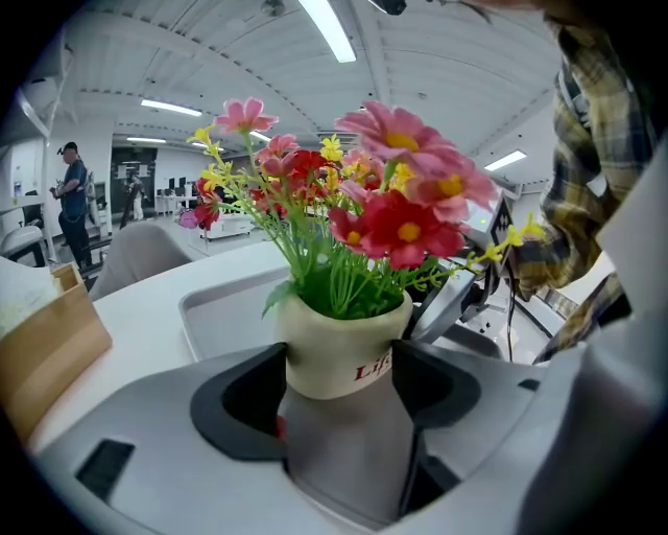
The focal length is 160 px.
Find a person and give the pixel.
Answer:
(72, 199)

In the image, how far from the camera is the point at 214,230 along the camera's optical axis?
2.544 metres

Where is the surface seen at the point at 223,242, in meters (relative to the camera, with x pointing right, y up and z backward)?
(-2.154, 0.433, -2.592)

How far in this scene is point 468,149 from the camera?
2444 millimetres

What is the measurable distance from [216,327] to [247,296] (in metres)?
0.082

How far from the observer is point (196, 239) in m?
2.440

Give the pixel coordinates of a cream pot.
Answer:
(339,351)

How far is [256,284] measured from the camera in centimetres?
28.9

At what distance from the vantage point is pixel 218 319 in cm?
19.7

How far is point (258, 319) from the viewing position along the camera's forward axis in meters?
0.217

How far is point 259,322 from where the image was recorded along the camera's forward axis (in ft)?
0.698

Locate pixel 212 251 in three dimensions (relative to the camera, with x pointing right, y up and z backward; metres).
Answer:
(-2.077, 0.241, -2.208)

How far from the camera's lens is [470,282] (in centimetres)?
13.1
